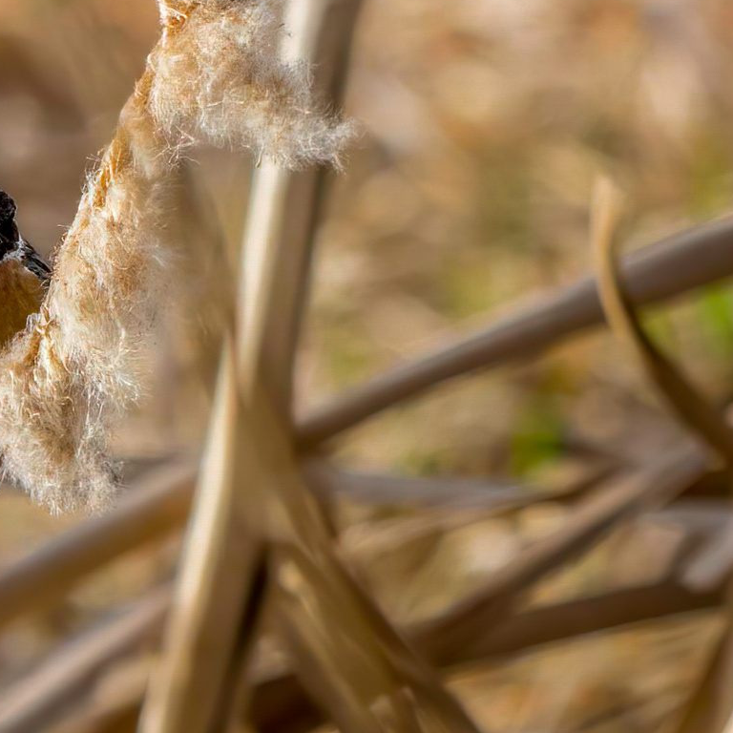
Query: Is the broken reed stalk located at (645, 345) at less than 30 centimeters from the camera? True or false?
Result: false
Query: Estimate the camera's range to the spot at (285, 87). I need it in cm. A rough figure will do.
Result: 35
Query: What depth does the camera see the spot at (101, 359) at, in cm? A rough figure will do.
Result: 37
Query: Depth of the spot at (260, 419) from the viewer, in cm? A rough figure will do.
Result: 48
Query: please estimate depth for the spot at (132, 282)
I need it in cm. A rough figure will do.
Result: 37
